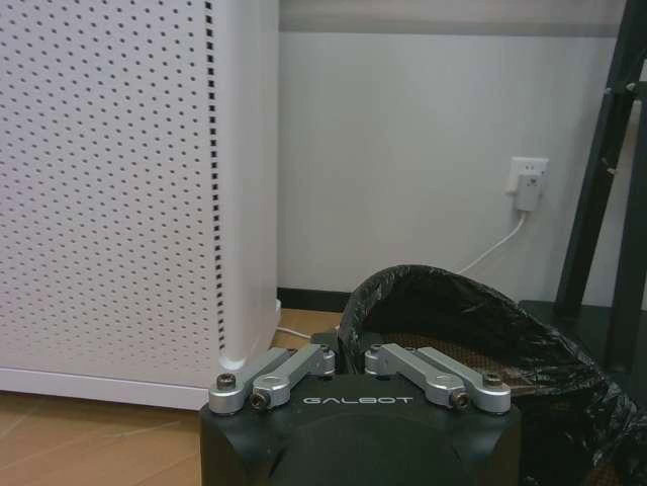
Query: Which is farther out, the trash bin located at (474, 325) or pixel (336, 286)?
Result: pixel (336, 286)
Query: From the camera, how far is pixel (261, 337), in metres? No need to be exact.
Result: around 0.71 metres
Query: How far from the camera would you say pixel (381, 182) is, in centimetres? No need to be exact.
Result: around 97 centimetres
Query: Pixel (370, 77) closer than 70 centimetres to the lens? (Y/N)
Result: N
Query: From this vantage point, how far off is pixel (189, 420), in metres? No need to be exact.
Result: around 0.67 metres
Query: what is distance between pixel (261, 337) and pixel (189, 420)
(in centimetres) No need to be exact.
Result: around 18 centimetres
